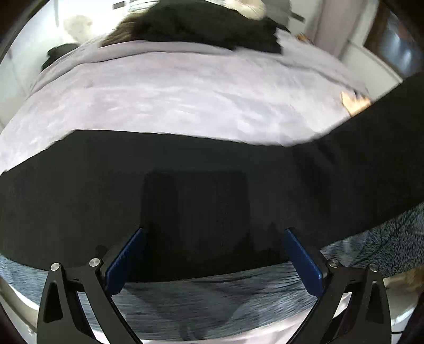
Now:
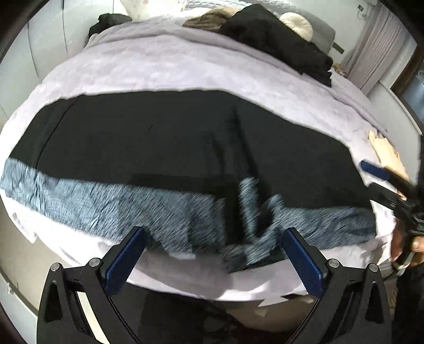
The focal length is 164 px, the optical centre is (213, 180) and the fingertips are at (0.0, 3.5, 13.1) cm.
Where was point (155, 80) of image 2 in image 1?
[50, 133]
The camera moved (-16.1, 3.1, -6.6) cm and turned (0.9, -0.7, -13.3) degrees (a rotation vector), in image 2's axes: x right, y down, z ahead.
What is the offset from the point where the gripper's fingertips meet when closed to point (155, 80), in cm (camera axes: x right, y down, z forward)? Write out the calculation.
Same point in image 1: (50, 133)
Lens distortion: too large to triangulate
Depth ≈ 22.3 cm
Right of the camera ≈ -9.7 cm
Down from the camera ≈ -16.6 cm
Offset = (right, down, depth) - fingertips = (-9.7, -16.6, 22.3) - (0.0, 3.5, 13.1) = (-9.7, -20.1, 9.2) cm
If I closed now, would that point be between the fingertips? no
